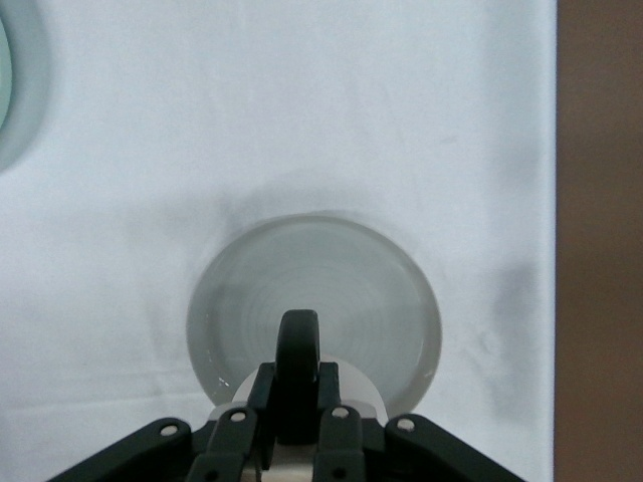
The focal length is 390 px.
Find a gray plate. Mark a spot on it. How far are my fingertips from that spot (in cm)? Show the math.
Where the fingertips would meet: pixel (298, 384), depth ~ 16.4 cm
Gray plate: pixel (327, 265), depth ~ 28.0 cm
Ahead = object depth - fingertip depth = 28.0 - 16.4 = 11.6 cm
Right of the fingertips ~ 1.3 cm
Down from the fingertips ~ -4.3 cm
Distance = sqrt(ahead**2 + right**2 + down**2) = sqrt(11.6**2 + 1.3**2 + (-4.3)**2) = 12.4 cm
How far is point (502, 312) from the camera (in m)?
0.288
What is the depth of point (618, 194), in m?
0.268
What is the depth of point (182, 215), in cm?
28.2
